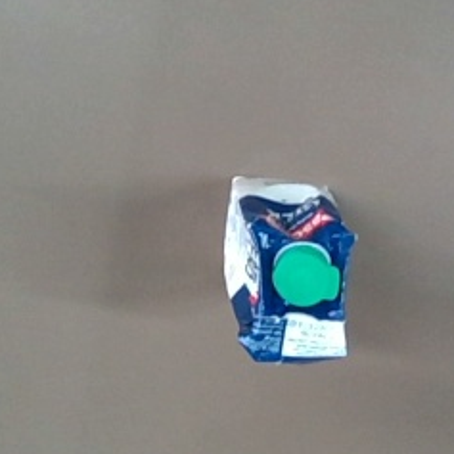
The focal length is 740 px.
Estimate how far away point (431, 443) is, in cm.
63.8
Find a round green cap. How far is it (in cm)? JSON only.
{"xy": [305, 271], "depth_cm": 39.5}
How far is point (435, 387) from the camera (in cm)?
62.8
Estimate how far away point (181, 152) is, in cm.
57.1
